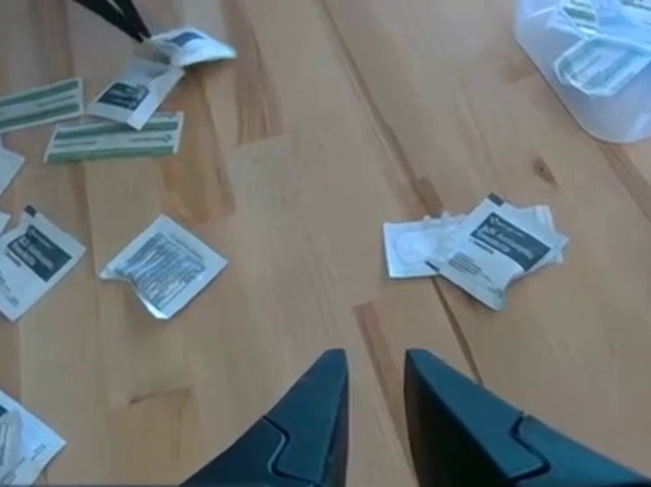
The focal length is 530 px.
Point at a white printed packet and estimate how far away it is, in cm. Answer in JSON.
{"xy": [167, 264], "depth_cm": 29.3}
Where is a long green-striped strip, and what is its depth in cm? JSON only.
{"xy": [67, 86], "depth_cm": 36.7}
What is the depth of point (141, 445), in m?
0.252
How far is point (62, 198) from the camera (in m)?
0.324
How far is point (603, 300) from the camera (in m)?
0.259
